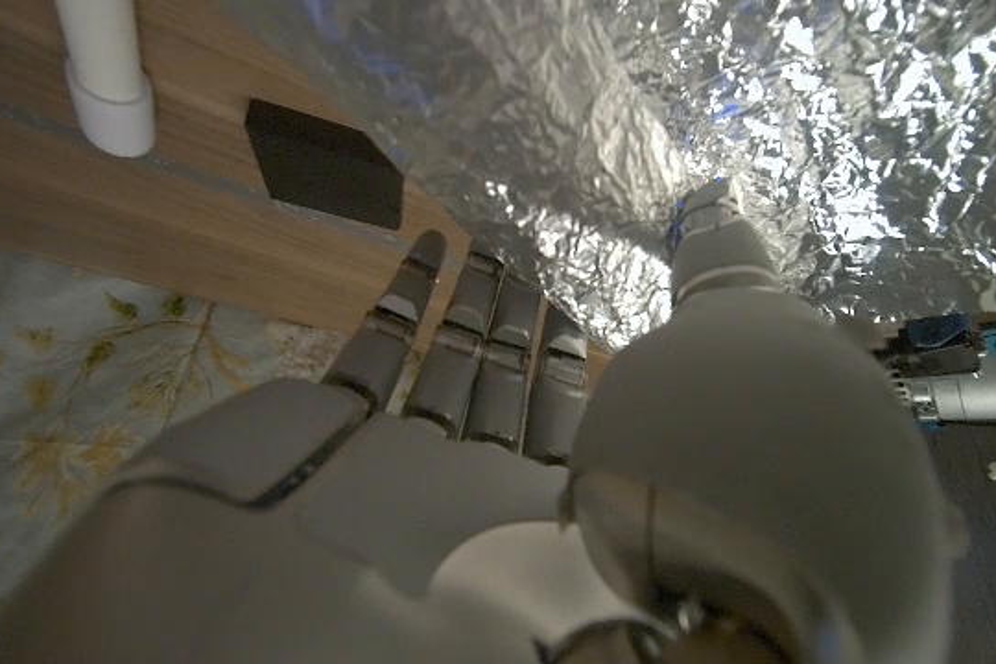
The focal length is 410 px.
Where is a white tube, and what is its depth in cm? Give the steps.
Pixel: (106, 76)
Endpoints: (69, 84), (141, 69)
Size in pixels = √((141 - 69)² + (84 - 69)²) = 74 px
Physical size ≈ 3.8 cm
Distance = focal length · physical size / size in pixels = 410 · 3.8 / 74 = 21.1 cm
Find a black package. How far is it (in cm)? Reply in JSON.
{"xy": [321, 163], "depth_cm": 26.5}
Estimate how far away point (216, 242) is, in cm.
39.8
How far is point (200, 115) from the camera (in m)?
0.263
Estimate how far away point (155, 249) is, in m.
0.416
